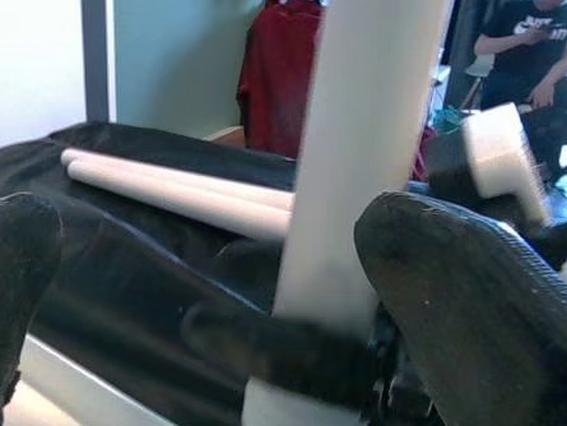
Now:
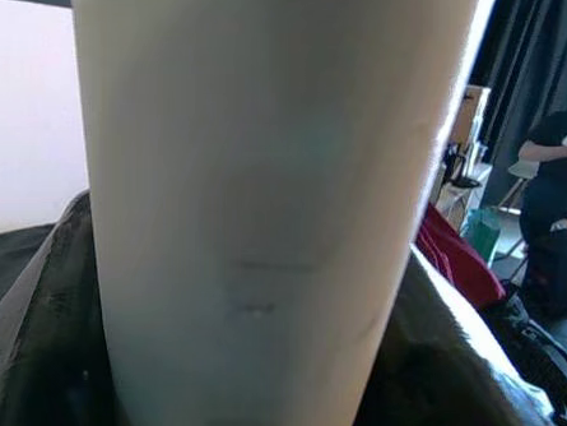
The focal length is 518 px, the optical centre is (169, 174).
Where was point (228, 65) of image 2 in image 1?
out of view
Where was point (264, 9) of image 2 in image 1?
out of view
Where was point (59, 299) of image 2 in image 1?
on the gripper
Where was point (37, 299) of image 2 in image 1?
on the gripper
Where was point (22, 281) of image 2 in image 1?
on the gripper
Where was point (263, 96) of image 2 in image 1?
out of view
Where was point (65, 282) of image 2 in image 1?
on the gripper
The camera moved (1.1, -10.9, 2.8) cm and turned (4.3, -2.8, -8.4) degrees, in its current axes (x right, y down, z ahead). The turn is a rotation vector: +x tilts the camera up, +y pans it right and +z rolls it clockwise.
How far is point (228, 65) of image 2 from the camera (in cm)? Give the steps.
In image 1: out of view, so can't triangulate
Depth by eye ≈ 5.5 cm
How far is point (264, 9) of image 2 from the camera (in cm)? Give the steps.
In image 1: out of view, so can't triangulate
Depth by eye ≈ 5.3 cm
